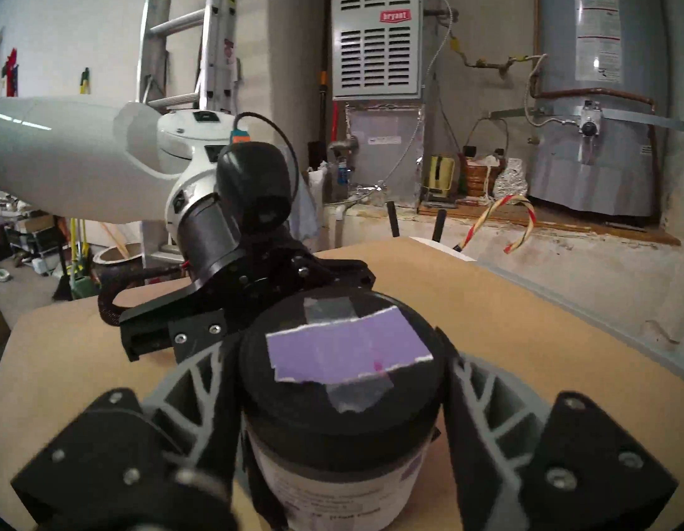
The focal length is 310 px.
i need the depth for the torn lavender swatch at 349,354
I'd estimate 9.9 centimetres.
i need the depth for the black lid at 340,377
I'd estimate 9.1 centimetres.
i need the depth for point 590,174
I'd estimate 104.7 centimetres.
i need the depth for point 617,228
I'd estimate 109.4 centimetres.
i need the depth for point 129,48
I'd estimate 145.7 centimetres.
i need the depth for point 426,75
I'd estimate 113.5 centimetres.
